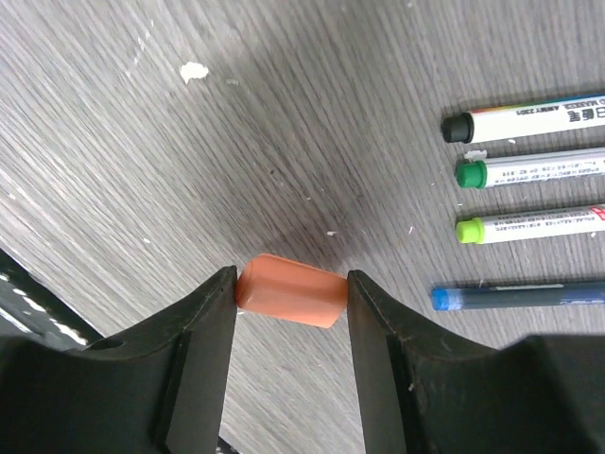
Tell me if the point at <66, 169> is beyond 30 cm from the camera.
No.
Distance from camera: which is greater, the point at <112, 399> or the orange cap at <285, 292>?
The orange cap at <285, 292>.
Please compute the straight-line distance between the point at <145, 188> and the orange cap at <285, 292>.
6.8 cm.
Can you tell me whether the point at <286, 263> or the point at <235, 335> is closer to the camera?
The point at <286, 263>.
